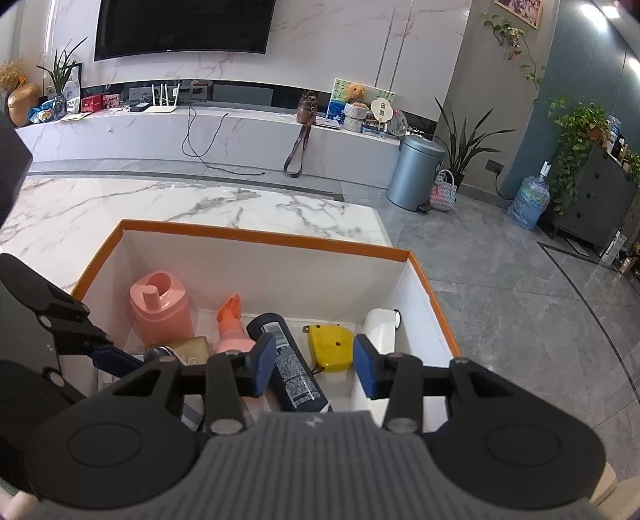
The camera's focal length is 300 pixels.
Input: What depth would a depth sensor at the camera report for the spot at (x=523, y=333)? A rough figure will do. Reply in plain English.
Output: 102 cm or so.
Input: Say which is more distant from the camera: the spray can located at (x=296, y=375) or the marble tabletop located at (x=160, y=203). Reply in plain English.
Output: The marble tabletop is the farther one.
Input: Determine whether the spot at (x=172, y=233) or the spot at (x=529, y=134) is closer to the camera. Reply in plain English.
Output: Going with the spot at (x=172, y=233).
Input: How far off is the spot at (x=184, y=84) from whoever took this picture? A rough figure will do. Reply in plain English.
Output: That's 151 cm.
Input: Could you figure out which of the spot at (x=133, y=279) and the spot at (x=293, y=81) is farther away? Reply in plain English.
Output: The spot at (x=293, y=81) is more distant.
